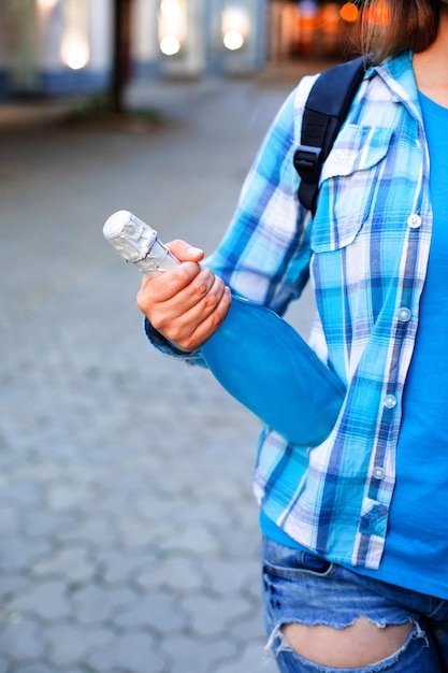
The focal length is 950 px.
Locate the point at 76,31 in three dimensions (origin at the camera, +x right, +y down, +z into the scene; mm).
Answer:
(-4214, -8720, 27297)

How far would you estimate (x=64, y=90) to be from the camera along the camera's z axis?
26.1 meters

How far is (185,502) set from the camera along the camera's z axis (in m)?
4.04

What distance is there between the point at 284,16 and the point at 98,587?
1965 inches

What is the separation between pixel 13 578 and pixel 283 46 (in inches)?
1937

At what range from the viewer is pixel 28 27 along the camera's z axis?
80.1 feet

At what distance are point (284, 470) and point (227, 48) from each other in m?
38.8

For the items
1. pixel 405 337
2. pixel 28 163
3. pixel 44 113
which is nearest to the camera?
pixel 405 337

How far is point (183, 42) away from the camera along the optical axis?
35.1 m

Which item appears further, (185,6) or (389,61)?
(185,6)

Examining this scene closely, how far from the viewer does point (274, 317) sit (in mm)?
1448

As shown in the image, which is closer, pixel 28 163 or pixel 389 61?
pixel 389 61

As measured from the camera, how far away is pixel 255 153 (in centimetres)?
1639

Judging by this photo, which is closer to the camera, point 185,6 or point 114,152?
point 114,152

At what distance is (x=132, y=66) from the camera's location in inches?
1244

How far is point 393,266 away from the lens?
4.49 feet

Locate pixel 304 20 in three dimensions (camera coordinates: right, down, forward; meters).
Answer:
(4.46, -17.44, 52.72)

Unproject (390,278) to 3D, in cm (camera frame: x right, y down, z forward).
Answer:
(24, -8, 137)

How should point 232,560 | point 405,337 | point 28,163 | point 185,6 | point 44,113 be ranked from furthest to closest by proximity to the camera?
1. point 185,6
2. point 44,113
3. point 28,163
4. point 232,560
5. point 405,337

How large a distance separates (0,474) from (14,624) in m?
1.11

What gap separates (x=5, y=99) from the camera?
2342cm

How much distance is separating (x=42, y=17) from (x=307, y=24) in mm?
30057

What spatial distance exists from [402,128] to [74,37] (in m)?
27.3
